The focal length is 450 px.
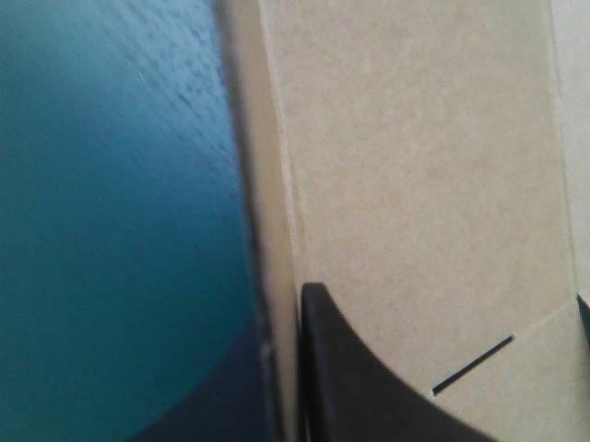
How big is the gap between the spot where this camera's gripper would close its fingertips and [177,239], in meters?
0.161

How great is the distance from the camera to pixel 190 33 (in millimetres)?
263

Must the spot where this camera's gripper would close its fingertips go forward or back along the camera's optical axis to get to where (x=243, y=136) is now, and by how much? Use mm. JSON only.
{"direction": "forward", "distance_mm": 143}

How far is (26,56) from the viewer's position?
0.263 meters

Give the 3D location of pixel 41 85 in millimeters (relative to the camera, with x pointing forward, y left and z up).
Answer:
(264, 143, 65)

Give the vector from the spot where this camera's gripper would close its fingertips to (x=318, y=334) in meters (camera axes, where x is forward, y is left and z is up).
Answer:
(-0.030, -0.004, 0.005)

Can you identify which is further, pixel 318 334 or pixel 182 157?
pixel 182 157

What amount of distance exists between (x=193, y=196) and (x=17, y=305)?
12.1 centimetres

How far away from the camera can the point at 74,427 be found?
27.2 centimetres

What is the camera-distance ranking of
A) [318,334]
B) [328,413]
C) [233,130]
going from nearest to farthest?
[328,413] → [318,334] → [233,130]

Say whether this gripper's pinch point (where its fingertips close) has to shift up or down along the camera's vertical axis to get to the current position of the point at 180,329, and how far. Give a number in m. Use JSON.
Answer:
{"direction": "down", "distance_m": 0.045}

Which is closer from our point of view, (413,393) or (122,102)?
(413,393)

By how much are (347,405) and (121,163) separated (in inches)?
9.09

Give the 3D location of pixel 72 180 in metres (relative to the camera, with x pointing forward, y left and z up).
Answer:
(0.266, 0.126, 0.010)

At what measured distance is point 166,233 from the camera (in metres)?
0.265

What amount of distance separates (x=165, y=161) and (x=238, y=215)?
0.171 ft

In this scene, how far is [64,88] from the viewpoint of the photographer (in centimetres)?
26.4

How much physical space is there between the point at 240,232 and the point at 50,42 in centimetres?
15.3

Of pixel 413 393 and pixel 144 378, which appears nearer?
pixel 413 393

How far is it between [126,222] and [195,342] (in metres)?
0.081

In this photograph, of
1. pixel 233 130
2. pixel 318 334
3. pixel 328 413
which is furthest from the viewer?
pixel 233 130

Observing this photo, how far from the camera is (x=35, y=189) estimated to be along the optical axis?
0.874 feet

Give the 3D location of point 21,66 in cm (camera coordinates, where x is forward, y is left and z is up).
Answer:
(26.3, 15.4, 7.5)

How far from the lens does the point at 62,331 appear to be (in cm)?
26.9

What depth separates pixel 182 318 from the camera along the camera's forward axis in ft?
0.875

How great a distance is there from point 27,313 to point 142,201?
0.312 ft

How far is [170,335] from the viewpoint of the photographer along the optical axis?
26.7cm
